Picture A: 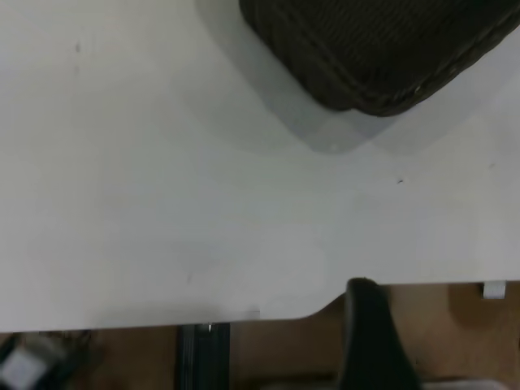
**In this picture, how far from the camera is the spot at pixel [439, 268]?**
Roughly 0.432 m from the viewpoint.

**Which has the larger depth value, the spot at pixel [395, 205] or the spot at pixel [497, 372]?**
It would be the spot at pixel [497, 372].

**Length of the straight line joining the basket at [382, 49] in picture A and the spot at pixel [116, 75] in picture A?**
0.239 m

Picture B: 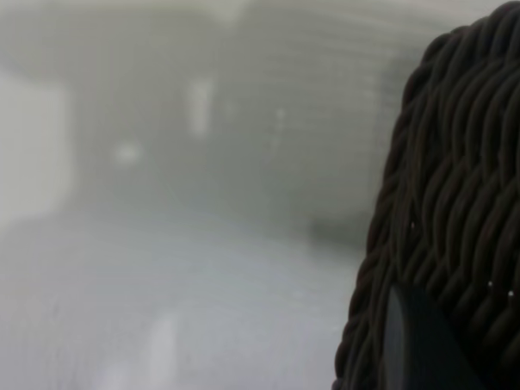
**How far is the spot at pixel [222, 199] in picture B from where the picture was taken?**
The camera is 0.247 m from the spot at pixel [222, 199] in picture B.

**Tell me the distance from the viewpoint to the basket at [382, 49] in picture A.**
About 0.462 m.

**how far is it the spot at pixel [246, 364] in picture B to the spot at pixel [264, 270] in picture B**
~0.049 m

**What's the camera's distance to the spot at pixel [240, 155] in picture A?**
The camera is 0.427 m from the spot at pixel [240, 155] in picture A.

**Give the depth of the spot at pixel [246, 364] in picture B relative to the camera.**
It's about 0.263 m away.

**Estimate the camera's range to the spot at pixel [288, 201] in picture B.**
The camera is 0.255 m from the spot at pixel [288, 201] in picture B.

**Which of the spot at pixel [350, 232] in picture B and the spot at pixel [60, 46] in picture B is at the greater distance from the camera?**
The farther one is the spot at pixel [350, 232] in picture B.

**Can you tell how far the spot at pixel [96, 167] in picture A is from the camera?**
Looks like 0.407 m.

